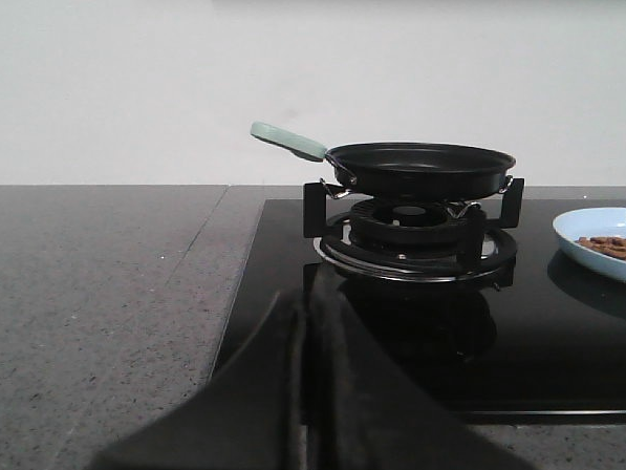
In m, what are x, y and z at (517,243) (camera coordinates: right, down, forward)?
(0.197, 0.008, 0.498)

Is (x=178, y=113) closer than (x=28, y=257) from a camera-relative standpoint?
No

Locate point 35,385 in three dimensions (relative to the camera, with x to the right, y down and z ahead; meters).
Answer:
(-0.153, 0.082, 0.290)

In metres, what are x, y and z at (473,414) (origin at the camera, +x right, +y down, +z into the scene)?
(0.080, 0.089, 0.261)

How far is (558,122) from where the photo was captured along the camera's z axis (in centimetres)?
72.0

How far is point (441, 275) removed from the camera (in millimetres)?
402

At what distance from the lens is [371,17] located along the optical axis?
0.667 metres

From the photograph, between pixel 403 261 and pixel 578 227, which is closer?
pixel 403 261

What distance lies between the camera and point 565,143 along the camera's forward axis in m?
0.730

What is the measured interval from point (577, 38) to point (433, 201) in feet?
1.493

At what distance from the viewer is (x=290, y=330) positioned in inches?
3.97

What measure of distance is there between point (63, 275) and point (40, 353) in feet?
0.413

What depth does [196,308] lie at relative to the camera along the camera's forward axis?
37.5 cm

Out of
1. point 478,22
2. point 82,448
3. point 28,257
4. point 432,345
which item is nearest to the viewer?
point 82,448

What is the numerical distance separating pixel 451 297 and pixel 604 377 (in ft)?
0.379

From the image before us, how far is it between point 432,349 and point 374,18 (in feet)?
1.639

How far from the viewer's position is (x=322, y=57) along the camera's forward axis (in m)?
0.683

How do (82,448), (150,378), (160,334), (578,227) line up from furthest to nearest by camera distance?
(578,227)
(160,334)
(150,378)
(82,448)

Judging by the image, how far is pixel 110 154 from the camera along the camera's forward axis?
723 mm

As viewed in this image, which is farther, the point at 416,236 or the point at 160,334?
the point at 416,236

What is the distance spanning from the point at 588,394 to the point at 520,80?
0.535 m

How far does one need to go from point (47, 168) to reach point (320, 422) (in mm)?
749

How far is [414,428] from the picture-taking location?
0.066 meters
